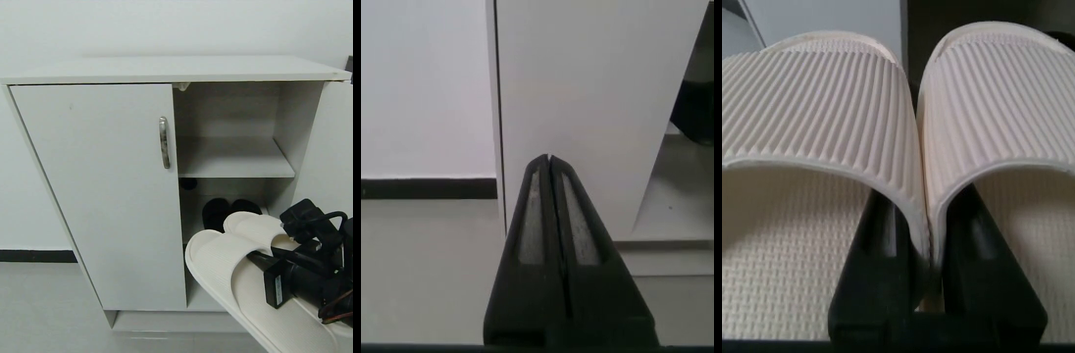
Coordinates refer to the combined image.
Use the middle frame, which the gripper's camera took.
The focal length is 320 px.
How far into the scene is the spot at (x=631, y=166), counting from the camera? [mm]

510 mm.

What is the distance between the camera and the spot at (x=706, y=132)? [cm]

Close to 52.2 cm.

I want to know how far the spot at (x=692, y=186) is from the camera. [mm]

Roughly 749 mm from the viewpoint.

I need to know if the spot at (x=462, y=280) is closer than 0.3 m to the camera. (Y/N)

N

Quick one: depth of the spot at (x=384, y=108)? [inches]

Depth: 27.7 in.

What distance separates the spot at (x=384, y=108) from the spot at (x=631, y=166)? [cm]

Around 54.4 cm, point to point.

